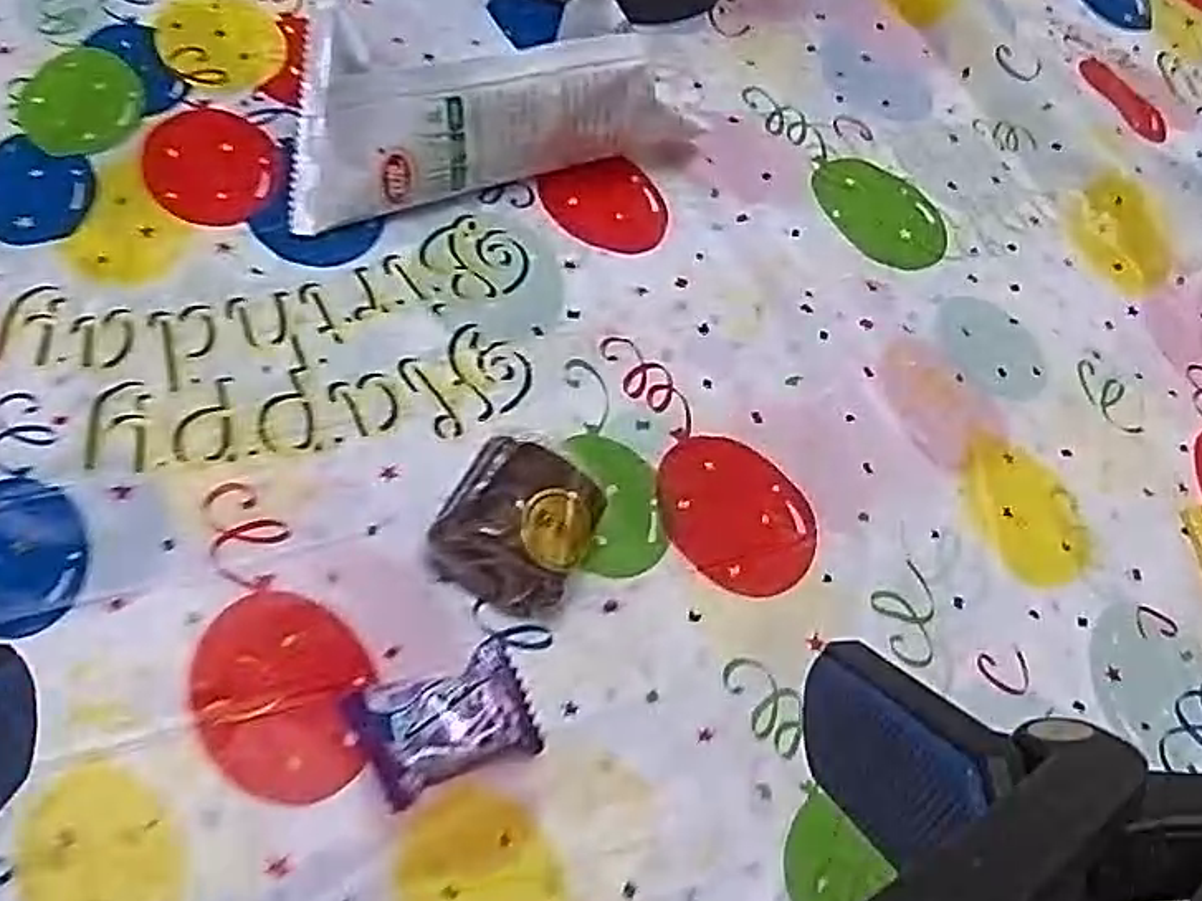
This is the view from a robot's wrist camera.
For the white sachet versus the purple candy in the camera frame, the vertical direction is up.
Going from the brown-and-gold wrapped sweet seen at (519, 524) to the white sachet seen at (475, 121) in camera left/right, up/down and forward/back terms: 7 millimeters to the left, 108 millimeters up and 74 millimeters forward.
